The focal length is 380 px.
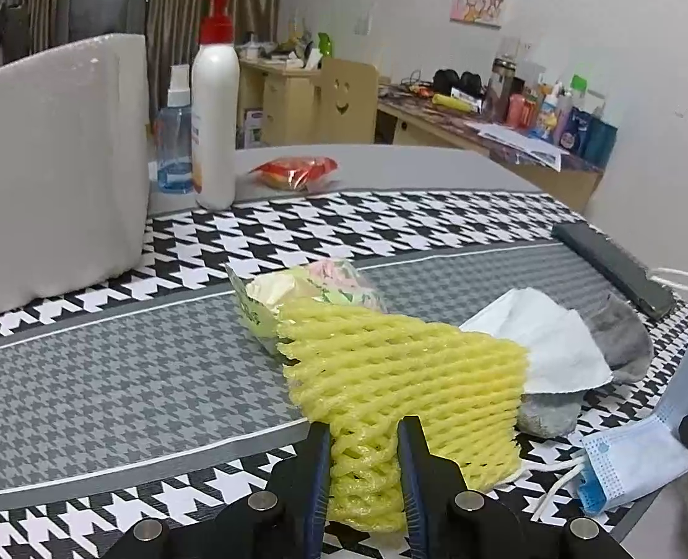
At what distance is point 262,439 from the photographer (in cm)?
15.6

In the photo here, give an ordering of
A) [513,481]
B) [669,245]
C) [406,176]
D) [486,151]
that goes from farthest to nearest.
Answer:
[669,245], [486,151], [406,176], [513,481]

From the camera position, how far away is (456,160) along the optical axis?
0.56 meters

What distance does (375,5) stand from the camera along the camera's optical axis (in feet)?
5.81

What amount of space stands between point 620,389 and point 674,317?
198 mm

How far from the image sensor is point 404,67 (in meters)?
1.70

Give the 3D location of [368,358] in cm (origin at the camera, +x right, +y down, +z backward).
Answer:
(0.7, 2.4, -11.4)

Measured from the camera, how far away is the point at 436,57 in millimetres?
1487

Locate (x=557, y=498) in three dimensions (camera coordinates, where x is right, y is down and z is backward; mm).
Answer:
(103, 103, -140)

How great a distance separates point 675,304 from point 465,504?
0.41m

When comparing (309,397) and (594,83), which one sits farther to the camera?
(594,83)

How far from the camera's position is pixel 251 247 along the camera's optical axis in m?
0.28

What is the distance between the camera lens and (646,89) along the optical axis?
0.75 m

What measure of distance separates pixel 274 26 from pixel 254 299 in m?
3.81

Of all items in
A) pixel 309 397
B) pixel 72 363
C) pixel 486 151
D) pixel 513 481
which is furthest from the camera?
pixel 486 151

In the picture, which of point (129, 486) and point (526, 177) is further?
point (526, 177)

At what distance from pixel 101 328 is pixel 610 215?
4.138 ft

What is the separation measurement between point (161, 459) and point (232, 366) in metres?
0.06

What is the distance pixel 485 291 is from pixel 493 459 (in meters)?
0.17

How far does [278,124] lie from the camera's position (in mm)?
1792

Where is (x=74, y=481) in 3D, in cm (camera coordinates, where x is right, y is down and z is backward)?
(-12.2, 8.3, -12.0)

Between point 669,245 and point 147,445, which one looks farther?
point 669,245

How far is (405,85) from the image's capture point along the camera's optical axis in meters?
1.38
